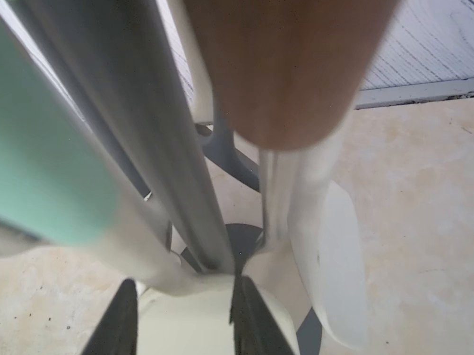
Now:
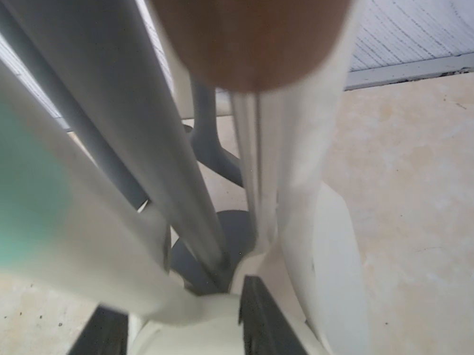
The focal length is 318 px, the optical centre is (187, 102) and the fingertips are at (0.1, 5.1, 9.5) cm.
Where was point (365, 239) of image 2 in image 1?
[369, 256]
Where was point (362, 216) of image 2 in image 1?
[366, 235]
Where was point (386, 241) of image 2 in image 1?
[389, 261]
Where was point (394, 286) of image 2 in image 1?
[395, 305]
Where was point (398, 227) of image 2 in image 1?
[401, 247]
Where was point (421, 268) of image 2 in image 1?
[423, 290]
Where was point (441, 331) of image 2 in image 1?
[440, 352]
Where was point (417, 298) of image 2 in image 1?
[418, 318]
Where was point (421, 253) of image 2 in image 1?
[423, 274]
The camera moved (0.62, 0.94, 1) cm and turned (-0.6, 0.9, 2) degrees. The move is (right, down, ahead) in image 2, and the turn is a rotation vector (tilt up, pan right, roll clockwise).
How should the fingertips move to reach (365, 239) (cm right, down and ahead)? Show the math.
Match in image 1: (369, 256)
Lens distortion: small
Corrected for the turn = (369, 256) rotated by (0.6, -0.9, -2) degrees = (367, 244)
Disparity in y = 244 - 239 = 5 px, too small to triangulate
Depth: about 28.1 cm
Right of the camera: about 15.8 cm
Down from the camera: about 11.3 cm
From the fingertips = (right, down, depth) - fingertips = (15.8, 11.3, 28.1) - (0.1, 5.1, 9.5) = (15.7, 6.2, 18.6) cm
Is that point where the fingertips would close? no
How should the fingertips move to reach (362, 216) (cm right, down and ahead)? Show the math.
Match in image 1: (366, 235)
Lens distortion: small
Corrected for the turn = (366, 235) rotated by (0.6, -0.9, -2) degrees = (363, 224)
Disparity in y = 224 - 216 = 8 px, too small to triangulate
Depth: about 29.2 cm
Right of the camera: about 16.1 cm
Down from the camera: about 9.8 cm
From the fingertips = (right, down, depth) - fingertips = (16.1, 9.8, 29.2) - (0.1, 5.1, 9.5) = (16.0, 4.7, 19.7) cm
Is that point where the fingertips would close? no
